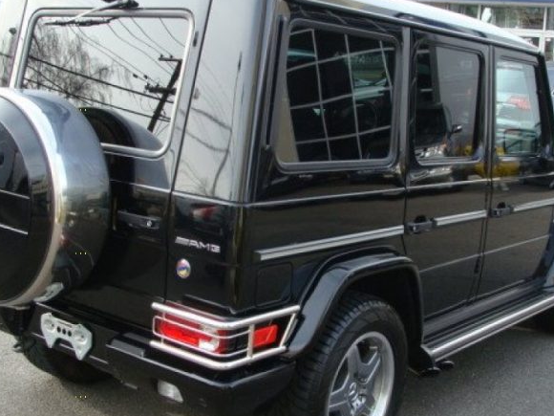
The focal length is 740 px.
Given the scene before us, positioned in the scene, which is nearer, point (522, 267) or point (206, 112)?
point (206, 112)

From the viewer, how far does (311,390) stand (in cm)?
295

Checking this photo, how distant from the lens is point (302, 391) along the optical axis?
2.95m

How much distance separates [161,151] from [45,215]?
498 millimetres

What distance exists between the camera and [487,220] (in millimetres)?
4225

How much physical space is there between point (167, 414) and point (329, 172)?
1.61 metres

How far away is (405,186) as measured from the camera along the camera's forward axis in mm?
3512

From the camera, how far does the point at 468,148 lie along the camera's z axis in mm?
4057

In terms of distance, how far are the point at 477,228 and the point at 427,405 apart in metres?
1.02

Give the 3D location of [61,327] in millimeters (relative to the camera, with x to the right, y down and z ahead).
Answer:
(-916, 508, 3146)

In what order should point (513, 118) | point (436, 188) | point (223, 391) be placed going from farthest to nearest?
point (513, 118)
point (436, 188)
point (223, 391)

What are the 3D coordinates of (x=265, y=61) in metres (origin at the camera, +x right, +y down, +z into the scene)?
(-0.04, -0.54, 2.74)

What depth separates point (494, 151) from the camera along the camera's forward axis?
424cm

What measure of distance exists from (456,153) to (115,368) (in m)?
2.10

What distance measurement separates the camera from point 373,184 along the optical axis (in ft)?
10.9

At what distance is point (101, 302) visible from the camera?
123 inches

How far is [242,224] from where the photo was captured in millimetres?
2678

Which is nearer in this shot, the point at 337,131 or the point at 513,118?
the point at 337,131

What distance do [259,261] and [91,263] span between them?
0.68 m

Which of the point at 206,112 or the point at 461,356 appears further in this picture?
the point at 461,356

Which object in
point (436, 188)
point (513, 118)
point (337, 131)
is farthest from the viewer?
point (513, 118)

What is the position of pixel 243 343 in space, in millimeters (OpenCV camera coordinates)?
(-125, 499, 2733)

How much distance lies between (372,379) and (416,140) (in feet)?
3.80
